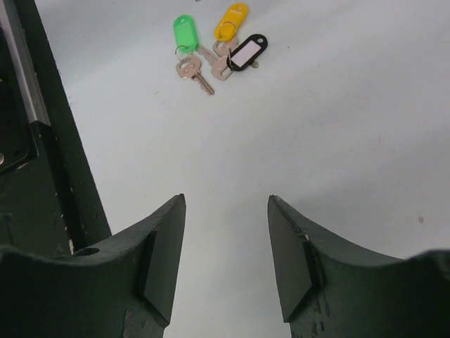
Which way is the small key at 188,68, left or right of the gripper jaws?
Should be left.
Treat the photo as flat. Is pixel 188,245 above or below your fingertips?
Pixel 188,245 appears below the fingertips in the photo.
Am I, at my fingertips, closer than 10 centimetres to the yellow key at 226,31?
no
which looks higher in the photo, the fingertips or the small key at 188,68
In the photo, the small key at 188,68 appears higher than the fingertips.
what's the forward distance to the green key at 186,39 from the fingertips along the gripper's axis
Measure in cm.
Estimated 20.5 centimetres.
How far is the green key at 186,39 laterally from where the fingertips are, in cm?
Best guess: 4.2 centimetres to the left.
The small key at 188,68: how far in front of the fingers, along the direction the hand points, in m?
Approximately 0.178 metres.
